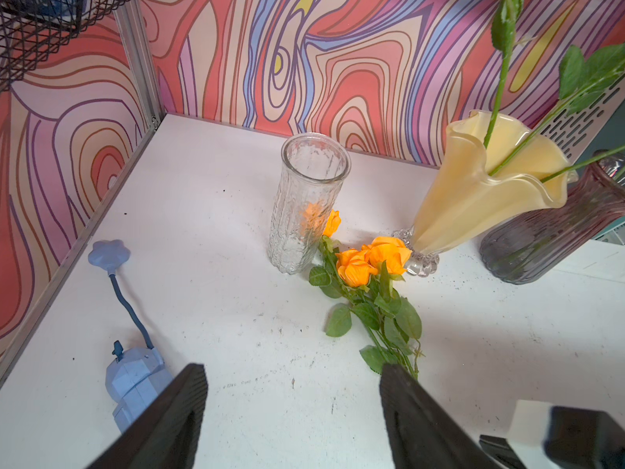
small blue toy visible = yep
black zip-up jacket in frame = nope
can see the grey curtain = nope
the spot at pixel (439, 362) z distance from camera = 0.40 m
